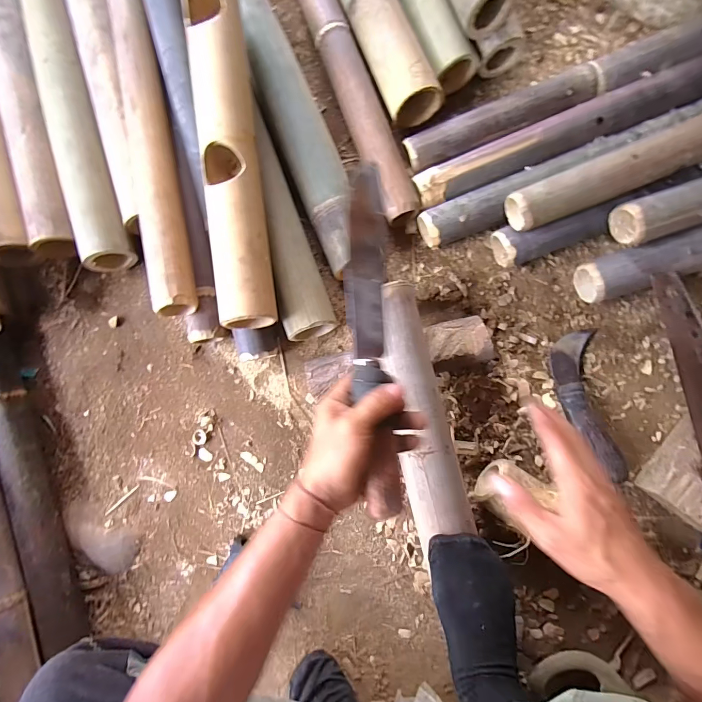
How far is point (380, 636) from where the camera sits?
572mm

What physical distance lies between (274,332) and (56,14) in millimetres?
642

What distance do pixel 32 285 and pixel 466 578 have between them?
82.9 centimetres

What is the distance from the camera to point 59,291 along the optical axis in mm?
670

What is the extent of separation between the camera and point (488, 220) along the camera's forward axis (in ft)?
1.858

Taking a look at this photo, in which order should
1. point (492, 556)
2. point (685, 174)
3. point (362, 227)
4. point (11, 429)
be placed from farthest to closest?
point (11, 429) > point (685, 174) > point (492, 556) > point (362, 227)

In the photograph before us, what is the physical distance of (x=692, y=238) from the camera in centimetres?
52.5

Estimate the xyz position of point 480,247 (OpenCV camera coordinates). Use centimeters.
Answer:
(20.4, -16.4, 60.5)

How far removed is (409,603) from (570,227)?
60.0 cm

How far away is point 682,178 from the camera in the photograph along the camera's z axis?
0.530 meters

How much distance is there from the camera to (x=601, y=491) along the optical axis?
31.3 cm

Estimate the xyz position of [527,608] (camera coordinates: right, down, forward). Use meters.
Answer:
(0.257, 0.376, 0.558)

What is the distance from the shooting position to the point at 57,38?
61.1 cm

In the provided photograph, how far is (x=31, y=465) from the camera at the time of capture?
595 mm

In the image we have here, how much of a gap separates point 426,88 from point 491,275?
292mm

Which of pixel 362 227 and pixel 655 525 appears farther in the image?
pixel 655 525

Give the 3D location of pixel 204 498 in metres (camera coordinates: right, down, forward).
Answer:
(-0.242, 0.242, 0.612)

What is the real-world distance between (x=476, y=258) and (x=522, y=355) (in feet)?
0.554

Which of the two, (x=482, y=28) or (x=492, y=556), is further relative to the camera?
(x=482, y=28)

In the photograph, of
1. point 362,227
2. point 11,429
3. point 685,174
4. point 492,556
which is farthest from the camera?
point 11,429

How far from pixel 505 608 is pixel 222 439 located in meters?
0.460

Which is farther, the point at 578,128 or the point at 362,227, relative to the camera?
the point at 578,128

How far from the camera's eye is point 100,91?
598 millimetres
